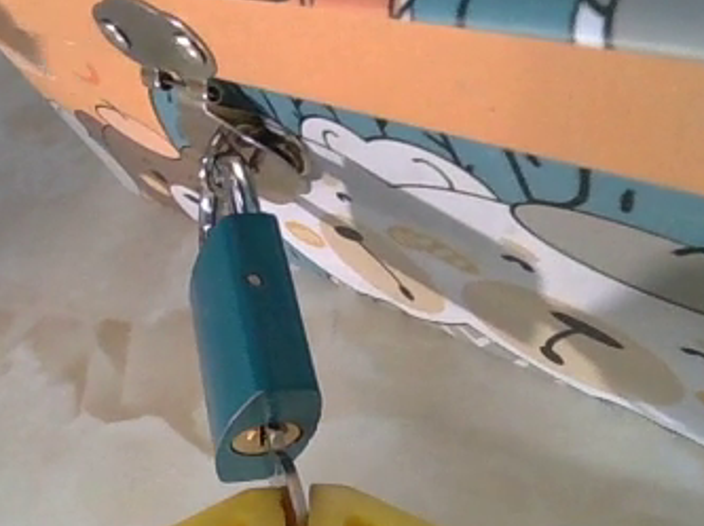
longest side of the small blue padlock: 4 cm
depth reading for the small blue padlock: 9 cm
